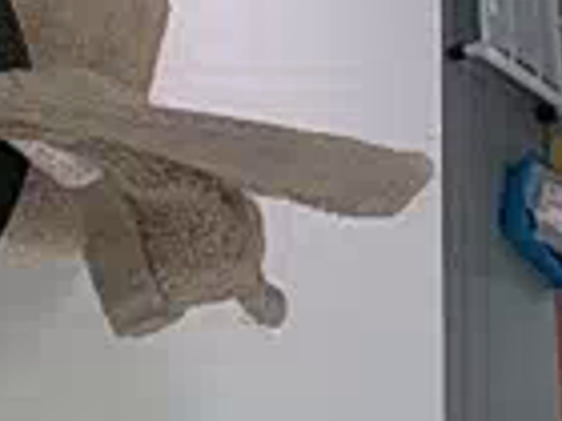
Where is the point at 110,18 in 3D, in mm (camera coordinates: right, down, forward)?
(-60, -68, 306)

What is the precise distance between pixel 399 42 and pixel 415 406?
186 millimetres

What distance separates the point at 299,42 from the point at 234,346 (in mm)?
146

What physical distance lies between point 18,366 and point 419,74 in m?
0.27

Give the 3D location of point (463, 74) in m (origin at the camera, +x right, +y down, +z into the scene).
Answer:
(0.440, -0.329, 2.056)

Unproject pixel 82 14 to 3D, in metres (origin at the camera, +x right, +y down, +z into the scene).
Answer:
(-0.068, -0.068, 0.297)

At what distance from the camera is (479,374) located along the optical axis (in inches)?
73.09

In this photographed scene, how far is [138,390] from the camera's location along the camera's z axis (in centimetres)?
30.9

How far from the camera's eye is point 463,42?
208.0 centimetres

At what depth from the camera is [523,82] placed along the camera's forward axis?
2094 millimetres

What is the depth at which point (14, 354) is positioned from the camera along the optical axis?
280 mm

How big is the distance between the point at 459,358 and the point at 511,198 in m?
0.42

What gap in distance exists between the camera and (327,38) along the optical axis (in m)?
0.42

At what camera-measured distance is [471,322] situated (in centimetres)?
187.0

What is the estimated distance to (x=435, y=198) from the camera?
1.477 feet

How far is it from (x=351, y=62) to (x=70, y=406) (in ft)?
0.71

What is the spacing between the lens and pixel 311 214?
385 mm

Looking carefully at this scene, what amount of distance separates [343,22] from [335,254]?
120mm
